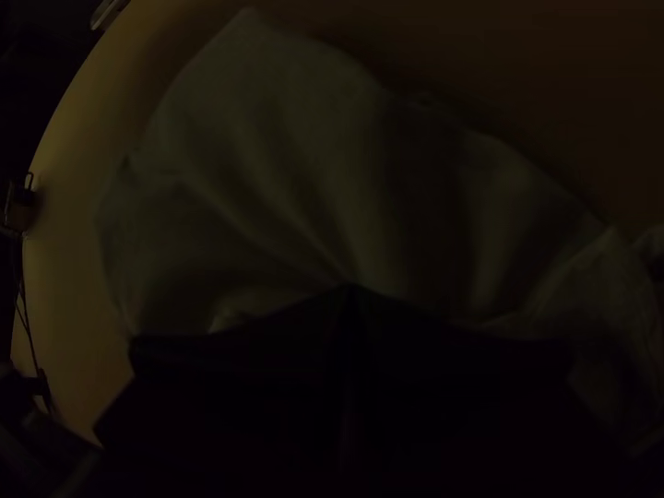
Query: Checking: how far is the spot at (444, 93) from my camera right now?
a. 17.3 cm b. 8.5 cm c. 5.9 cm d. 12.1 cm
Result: d
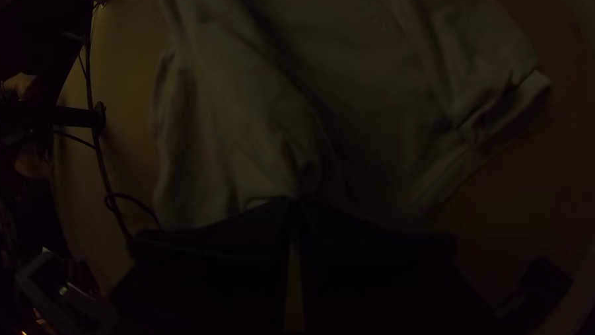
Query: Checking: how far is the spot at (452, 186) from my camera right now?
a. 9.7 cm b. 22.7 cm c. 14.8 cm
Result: c
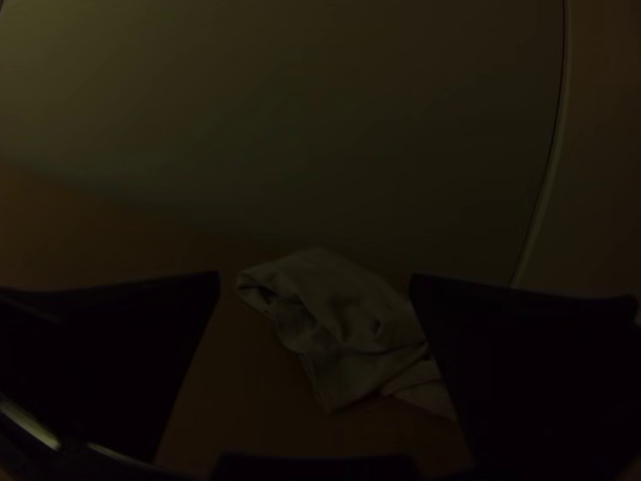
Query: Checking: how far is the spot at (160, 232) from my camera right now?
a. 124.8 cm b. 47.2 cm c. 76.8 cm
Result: b
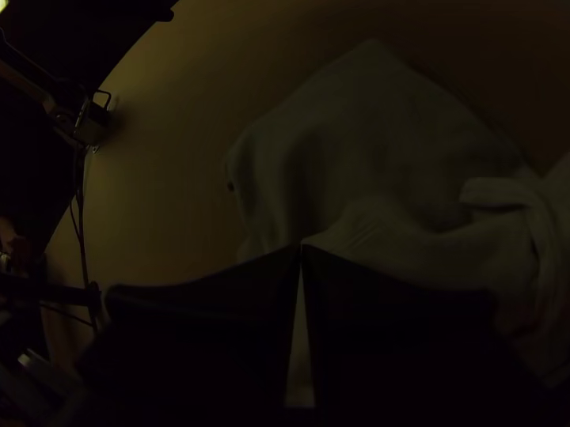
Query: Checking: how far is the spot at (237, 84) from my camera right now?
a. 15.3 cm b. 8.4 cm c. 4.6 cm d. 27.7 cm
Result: d
